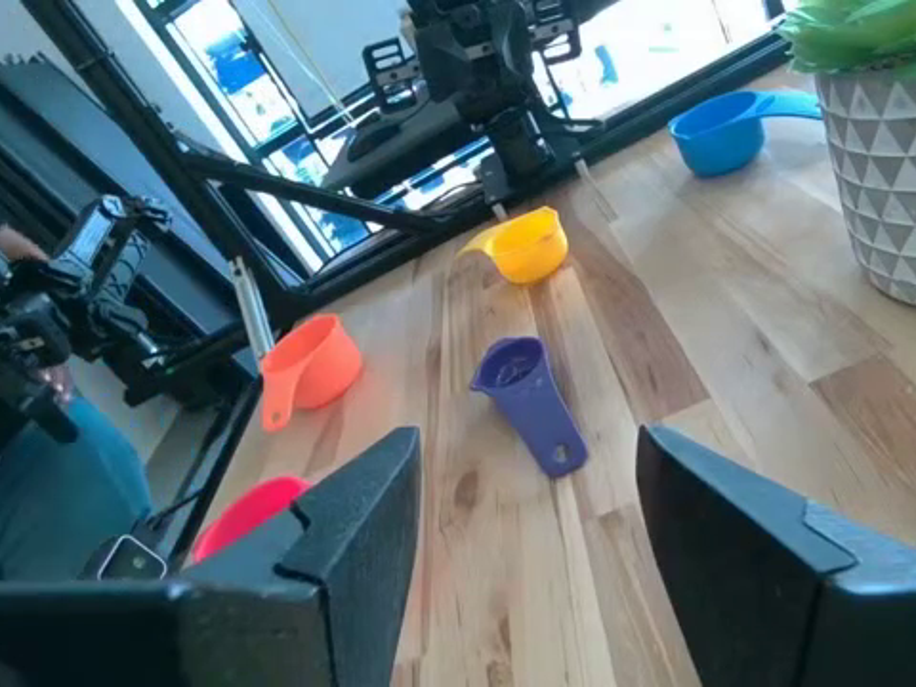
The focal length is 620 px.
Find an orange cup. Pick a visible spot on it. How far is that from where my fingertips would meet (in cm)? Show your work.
Where the fingertips would meet: pixel (537, 450), depth ~ 10.9 cm
Orange cup: pixel (315, 361), depth ~ 55.7 cm
Ahead = object depth - fingertip depth = 55.7 - 10.9 = 44.8 cm
Right of the fingertips ~ -15.6 cm
Down from the fingertips ~ -0.3 cm
Total distance = sqrt(ahead**2 + right**2 + down**2) = sqrt(44.8**2 + (-15.6)**2 + (-0.3)**2) = 47.4 cm
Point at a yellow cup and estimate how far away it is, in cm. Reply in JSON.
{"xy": [523, 245], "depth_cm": 58.7}
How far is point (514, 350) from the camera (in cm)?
44.6
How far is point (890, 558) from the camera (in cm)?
6.2
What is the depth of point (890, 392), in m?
0.28
